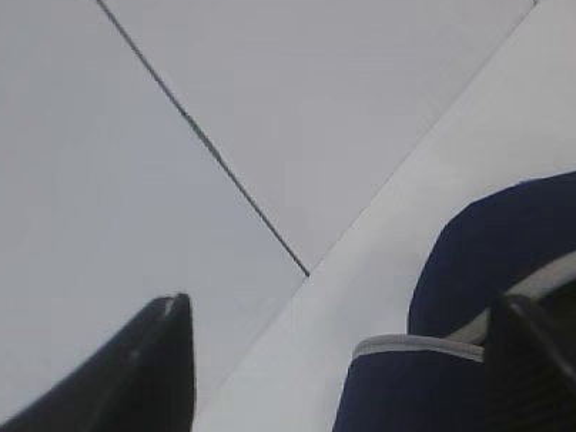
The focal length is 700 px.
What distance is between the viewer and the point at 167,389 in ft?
0.35

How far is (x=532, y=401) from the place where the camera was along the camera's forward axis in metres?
0.10

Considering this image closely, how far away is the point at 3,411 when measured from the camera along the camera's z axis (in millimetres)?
428

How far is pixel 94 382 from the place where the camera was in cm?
9.1

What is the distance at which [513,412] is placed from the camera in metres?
0.10

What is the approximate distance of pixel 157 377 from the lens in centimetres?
10.1

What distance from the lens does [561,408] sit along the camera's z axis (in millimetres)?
86
